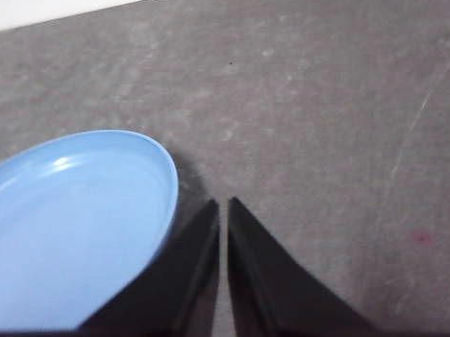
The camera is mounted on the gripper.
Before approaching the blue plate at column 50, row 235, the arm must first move 4.8 inches left and 4.9 inches down.
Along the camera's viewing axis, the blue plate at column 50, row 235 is 12.2 inches out.
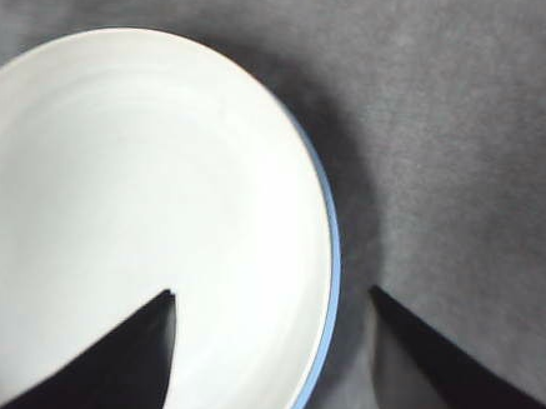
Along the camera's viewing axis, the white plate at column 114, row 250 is 10.3 inches out.
